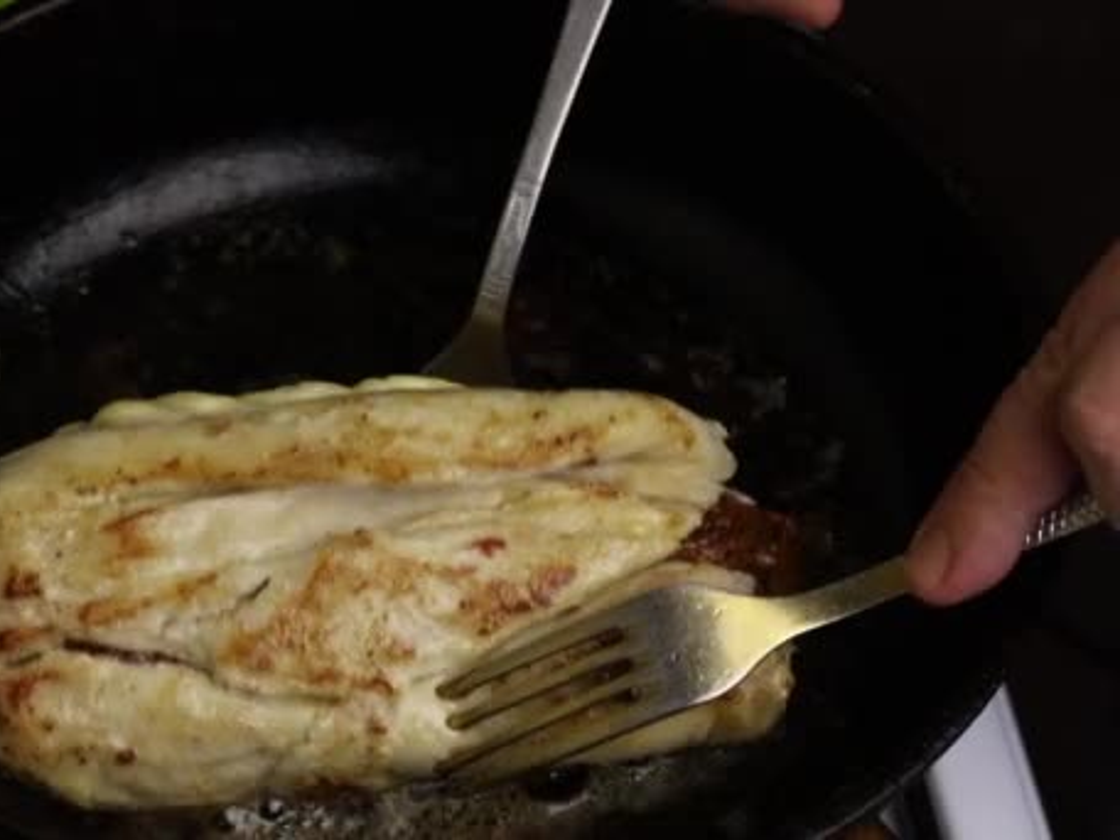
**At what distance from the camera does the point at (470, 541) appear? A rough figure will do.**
about 53 cm

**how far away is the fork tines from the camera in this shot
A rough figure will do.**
about 52 cm

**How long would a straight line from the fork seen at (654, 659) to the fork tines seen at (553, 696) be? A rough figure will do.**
about 2 cm

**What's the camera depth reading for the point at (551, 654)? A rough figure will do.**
about 52 cm

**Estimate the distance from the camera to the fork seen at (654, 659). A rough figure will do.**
about 51 cm

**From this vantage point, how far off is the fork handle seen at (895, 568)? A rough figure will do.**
about 52 cm

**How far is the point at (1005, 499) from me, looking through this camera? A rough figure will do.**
about 50 cm

